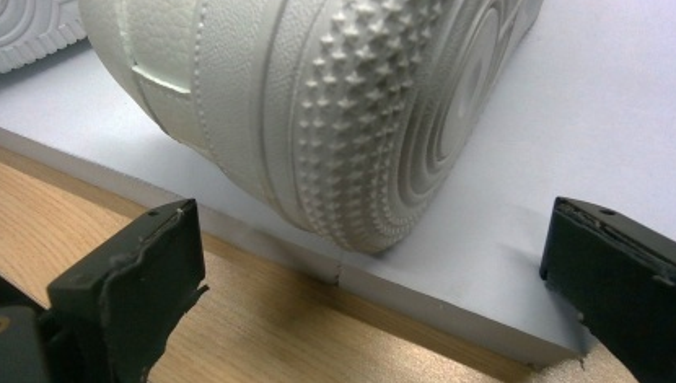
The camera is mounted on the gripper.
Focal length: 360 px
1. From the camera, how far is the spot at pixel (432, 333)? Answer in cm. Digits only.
10.5
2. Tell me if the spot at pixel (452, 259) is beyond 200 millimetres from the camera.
no
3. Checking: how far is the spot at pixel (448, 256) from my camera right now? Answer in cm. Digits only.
10.1
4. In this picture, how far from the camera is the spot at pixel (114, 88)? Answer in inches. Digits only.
6.5
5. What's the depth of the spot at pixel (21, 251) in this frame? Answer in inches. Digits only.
5.2
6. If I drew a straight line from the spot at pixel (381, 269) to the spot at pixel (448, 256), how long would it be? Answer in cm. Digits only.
2.0
